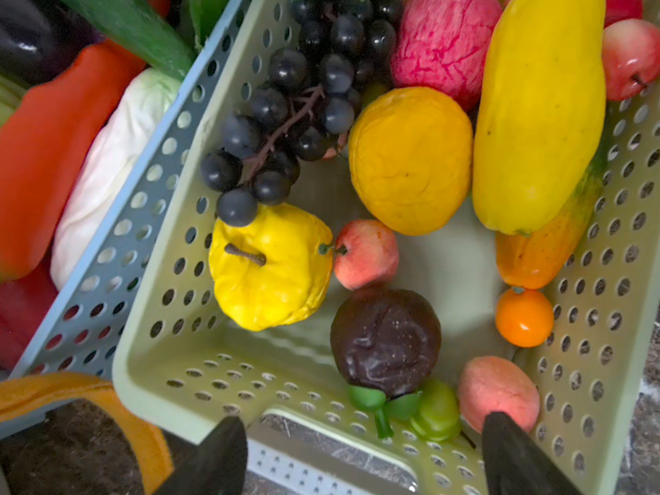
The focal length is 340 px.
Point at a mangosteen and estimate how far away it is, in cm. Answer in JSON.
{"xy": [384, 341], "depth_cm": 16.6}
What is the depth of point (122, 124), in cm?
17.6
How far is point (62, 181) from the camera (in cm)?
17.1
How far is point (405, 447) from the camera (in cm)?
18.0
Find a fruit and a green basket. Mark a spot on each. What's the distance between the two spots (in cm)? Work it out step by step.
Fruit: at (410, 160), depth ≈ 16.0 cm
Green basket: at (656, 160), depth ≈ 16.2 cm
Offset across the image ≈ 11.9 cm
Depth offset = 16.2 - 16.0 = 0.2 cm
Total distance = √(offset across the image² + depth offset²) = √(11.9² + 0.2²) = 11.9 cm
